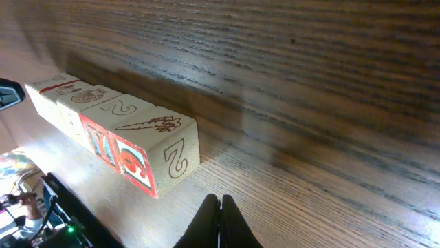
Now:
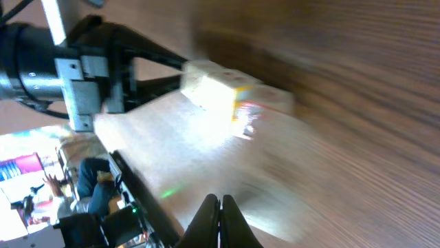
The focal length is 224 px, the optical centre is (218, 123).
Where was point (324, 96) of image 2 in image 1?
[121, 77]
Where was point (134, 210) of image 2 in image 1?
[70, 229]
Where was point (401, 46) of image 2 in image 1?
[135, 12]
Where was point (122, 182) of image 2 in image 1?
[57, 204]
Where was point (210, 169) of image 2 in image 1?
[102, 172]
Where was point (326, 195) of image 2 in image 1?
hidden
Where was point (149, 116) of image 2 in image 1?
[49, 131]
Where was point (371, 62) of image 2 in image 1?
[128, 34]
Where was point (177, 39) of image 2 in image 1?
[26, 45]
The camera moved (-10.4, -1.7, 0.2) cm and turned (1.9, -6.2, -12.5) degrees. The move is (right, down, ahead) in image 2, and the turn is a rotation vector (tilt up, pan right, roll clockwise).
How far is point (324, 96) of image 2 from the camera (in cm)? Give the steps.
Same point in image 1: (121, 77)
Lens distortion: small
Corrected for the turn = (121, 77) rotated by (-1.9, 6.2, 12.5) degrees = (160, 70)
Disparity in x = 160 - 324 = -164 px
Pixels from centre = 160 - 218 = -58 px
Depth = (focal length × move right - pixels from centre × move ahead) / disparity = (224 × (-10.4) - (-58) × 0.2) / (-164) = (-2329.6 - (-11.6)) / (-164) = -2318 / (-164) = 14.1 cm
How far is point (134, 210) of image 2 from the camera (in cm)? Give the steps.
Same point in image 1: (70, 229)
Lens distortion: small
Corrected for the turn = (70, 229) rotated by (-1.9, 6.2, 12.5) degrees = (82, 200)
Disparity in x = 82 - 134 = -52 px
Pixels from centre = 82 - 218 = -136 px
Depth = (focal length × move right - pixels from centre × move ahead) / disparity = (224 × (-10.4) - (-136) × 0.2) / (-52) = (-2329.6 - (-27.2)) / (-52) = -2302.4 / (-52) = 44.3 cm
